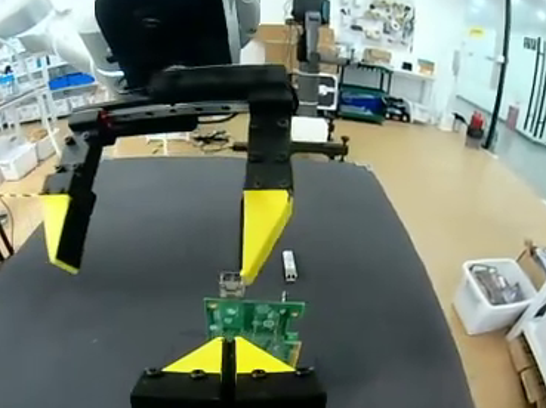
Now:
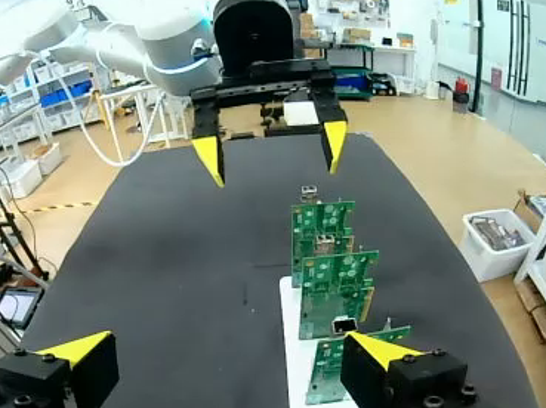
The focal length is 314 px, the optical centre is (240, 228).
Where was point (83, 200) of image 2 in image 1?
hidden
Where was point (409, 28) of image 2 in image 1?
[431, 56]
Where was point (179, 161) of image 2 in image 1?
[152, 173]
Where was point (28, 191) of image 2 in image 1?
[22, 174]
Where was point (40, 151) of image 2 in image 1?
[39, 135]
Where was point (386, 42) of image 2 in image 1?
[406, 66]
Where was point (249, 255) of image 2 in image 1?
[183, 313]
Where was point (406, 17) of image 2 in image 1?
[429, 43]
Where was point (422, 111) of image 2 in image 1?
[433, 142]
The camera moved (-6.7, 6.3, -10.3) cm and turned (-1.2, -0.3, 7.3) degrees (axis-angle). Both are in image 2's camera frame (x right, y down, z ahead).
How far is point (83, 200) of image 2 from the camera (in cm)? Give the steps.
Same point in image 1: hidden, so can't triangulate
Depth ≈ 224.6 cm
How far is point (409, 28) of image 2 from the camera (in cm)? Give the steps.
Same point in image 1: (431, 56)
Lens distortion: too large to triangulate
Depth ≈ 327.1 cm
